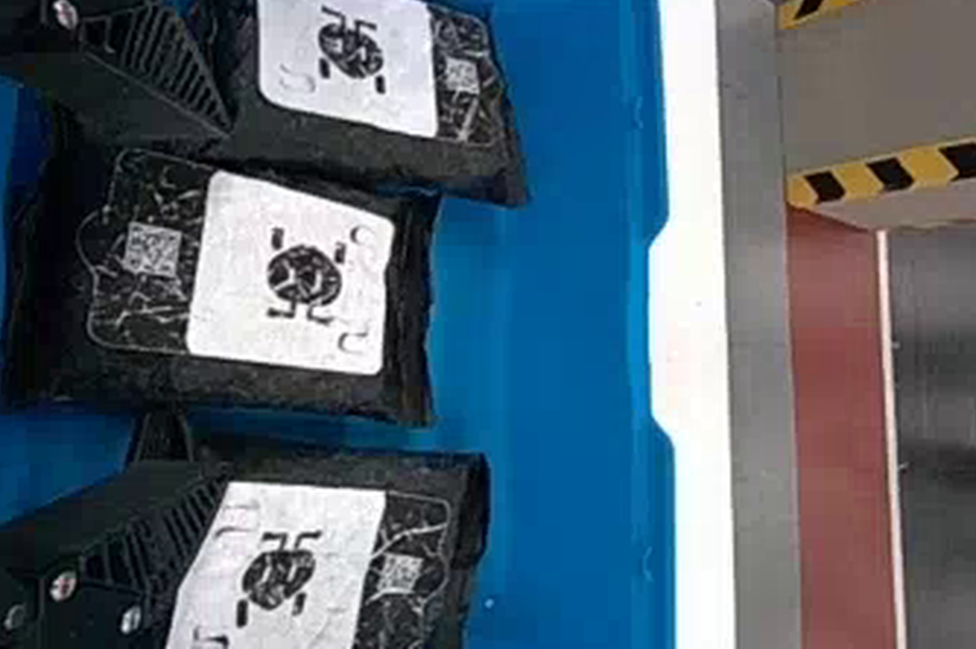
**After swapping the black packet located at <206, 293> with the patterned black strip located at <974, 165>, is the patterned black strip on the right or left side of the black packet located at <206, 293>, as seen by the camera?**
left

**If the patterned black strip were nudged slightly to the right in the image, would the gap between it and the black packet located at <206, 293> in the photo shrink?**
no

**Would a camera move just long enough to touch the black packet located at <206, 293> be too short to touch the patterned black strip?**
yes

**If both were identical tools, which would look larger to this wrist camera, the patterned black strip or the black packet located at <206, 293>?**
the black packet

